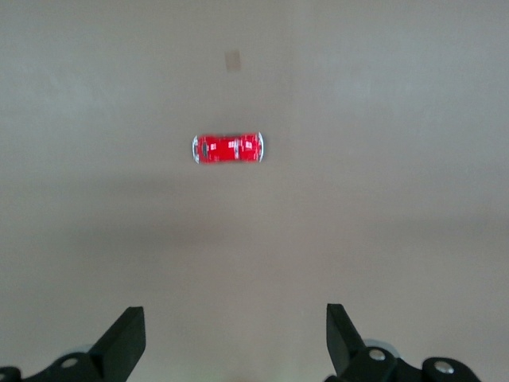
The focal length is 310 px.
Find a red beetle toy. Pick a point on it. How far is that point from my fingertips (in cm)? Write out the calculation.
Where the fingertips would meet: pixel (237, 311), depth ≈ 16.4 cm
Red beetle toy: pixel (228, 148), depth ≈ 50.5 cm
Forward = object depth − fingertip depth = 50.5 − 16.4 = 34.1 cm
Right of the fingertips ≈ -3.6 cm
Down from the fingertips ≈ -13.7 cm
Distance = √(forward² + right² + down²) = √(34.1² + (-3.6)² + (-13.7)²) = 36.9 cm
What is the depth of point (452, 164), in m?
0.526
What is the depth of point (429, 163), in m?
0.526
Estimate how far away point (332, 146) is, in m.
0.521
